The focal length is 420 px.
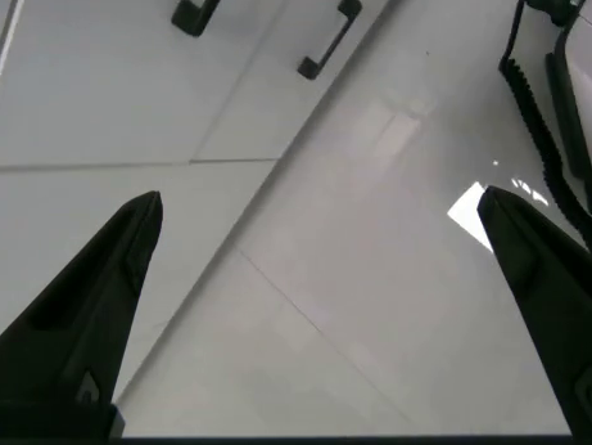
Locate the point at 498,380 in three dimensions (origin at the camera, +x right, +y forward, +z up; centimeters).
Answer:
(33.6, 69.3, -26.0)

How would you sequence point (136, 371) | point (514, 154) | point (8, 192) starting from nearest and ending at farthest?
point (8, 192), point (514, 154), point (136, 371)

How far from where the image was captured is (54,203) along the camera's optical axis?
35.2 centimetres

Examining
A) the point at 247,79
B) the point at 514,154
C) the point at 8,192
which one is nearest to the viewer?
the point at 8,192

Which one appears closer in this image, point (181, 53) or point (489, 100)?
point (181, 53)

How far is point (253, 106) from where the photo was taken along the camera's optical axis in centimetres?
45.9

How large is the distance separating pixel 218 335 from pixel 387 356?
14.22 inches

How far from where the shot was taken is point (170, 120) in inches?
15.03

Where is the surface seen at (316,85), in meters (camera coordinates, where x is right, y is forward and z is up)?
(0.026, 0.522, 0.167)

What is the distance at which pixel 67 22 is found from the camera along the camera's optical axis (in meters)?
0.26

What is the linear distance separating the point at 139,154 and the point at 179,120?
4.8 cm

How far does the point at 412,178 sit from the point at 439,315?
228 mm

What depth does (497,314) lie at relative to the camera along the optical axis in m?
0.65

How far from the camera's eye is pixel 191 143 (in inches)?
16.83

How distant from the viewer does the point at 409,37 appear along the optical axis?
664 millimetres

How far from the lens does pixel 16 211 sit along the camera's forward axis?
330 mm

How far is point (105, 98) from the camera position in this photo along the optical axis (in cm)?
31.7

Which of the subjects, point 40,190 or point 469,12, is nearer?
point 40,190

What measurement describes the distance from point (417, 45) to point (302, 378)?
625 millimetres

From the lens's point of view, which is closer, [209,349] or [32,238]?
[32,238]

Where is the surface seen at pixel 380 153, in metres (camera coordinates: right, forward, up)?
(0.141, 0.704, 0.113)

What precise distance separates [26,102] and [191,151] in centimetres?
17.4

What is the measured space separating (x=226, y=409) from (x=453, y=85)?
77.6 cm
